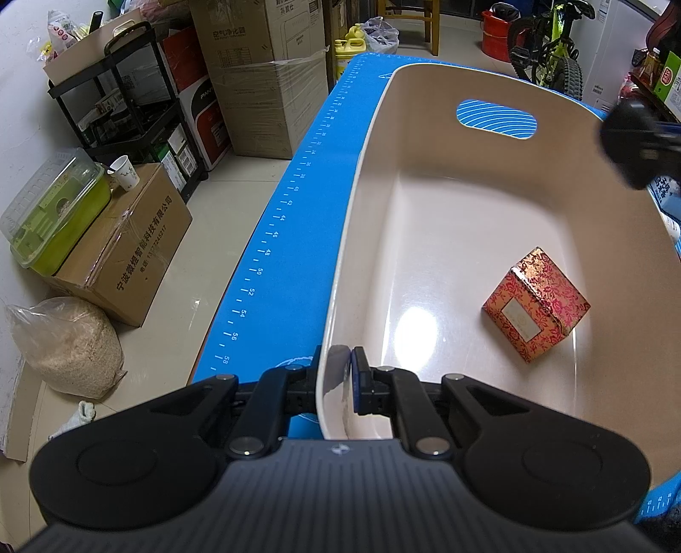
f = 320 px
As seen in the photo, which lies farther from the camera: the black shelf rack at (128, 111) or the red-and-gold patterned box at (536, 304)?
The black shelf rack.

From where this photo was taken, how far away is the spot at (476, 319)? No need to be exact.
23 cm.

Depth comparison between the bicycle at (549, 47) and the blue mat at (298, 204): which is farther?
The bicycle.

